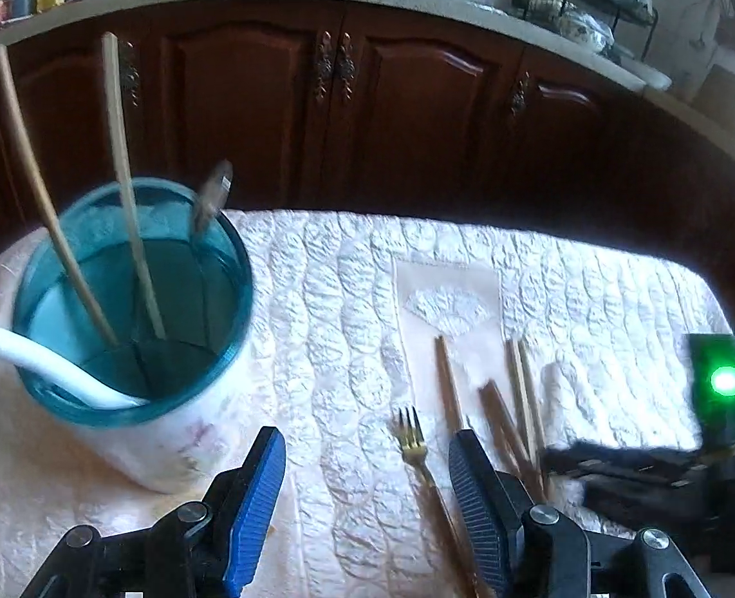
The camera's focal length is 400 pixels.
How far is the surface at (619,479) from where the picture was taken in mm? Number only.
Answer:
177
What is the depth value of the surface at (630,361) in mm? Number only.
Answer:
346
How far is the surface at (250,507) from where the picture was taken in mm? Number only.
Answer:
79
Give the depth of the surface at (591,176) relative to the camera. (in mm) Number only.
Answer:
974
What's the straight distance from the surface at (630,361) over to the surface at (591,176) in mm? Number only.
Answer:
838
